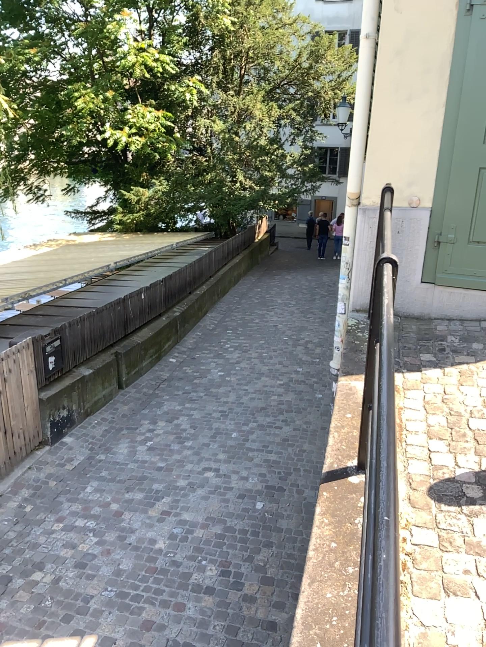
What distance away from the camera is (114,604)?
12.2 ft

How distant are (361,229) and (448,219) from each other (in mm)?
610

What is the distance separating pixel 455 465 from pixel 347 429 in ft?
1.60

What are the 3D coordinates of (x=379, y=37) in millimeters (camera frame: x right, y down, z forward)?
(877, -1837, 3504)

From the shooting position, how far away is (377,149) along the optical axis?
3699mm

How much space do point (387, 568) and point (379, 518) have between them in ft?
0.49

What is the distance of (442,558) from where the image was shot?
190 centimetres

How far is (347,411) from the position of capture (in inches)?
99.0

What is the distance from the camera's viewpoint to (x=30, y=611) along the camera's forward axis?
3656mm

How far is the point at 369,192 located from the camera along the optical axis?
381 centimetres

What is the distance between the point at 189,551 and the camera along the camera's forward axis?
4266 mm

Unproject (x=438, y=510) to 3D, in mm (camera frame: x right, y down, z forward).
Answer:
(754, 736, 2107)

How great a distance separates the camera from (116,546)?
4.32 meters

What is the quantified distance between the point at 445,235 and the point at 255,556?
2780 mm

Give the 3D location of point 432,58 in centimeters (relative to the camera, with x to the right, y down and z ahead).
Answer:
(120, -168, 344)

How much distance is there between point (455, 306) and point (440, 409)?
125 cm

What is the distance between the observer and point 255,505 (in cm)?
484

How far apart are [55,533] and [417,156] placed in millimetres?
4036
